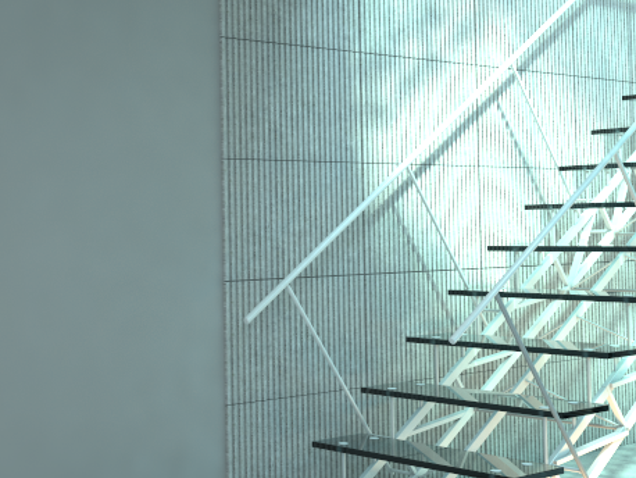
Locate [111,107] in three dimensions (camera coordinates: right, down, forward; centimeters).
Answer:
(-64, -40, 375)

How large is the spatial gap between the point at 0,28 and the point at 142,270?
870mm

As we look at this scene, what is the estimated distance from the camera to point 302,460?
4.28 metres

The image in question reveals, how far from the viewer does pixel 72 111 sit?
365 cm

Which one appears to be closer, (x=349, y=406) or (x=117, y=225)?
(x=117, y=225)

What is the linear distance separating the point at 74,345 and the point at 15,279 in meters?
0.28

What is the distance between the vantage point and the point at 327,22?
4.38m

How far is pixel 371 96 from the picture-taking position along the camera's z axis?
4528mm

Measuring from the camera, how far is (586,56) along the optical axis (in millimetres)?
5452

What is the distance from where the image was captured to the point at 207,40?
401 cm

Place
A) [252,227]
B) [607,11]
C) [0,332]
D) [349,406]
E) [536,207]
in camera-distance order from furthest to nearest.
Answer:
1. [607,11]
2. [536,207]
3. [349,406]
4. [252,227]
5. [0,332]

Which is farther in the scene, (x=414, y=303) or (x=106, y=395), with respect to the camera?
(x=414, y=303)

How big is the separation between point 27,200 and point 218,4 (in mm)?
982

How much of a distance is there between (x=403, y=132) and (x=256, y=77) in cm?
74

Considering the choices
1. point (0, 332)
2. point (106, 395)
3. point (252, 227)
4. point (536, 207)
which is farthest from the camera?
point (536, 207)

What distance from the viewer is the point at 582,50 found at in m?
5.43

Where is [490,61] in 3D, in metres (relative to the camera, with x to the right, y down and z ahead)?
(0.69, -0.72, 5.00)

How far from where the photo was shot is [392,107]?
15.1 ft

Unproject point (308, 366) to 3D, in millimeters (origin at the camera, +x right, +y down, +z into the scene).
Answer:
(-34, 438, 4302)

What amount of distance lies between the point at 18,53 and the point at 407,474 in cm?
199

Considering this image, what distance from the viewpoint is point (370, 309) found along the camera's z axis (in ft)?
14.8

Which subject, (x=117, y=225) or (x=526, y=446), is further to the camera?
(x=526, y=446)

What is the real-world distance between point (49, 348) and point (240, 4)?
1325 millimetres
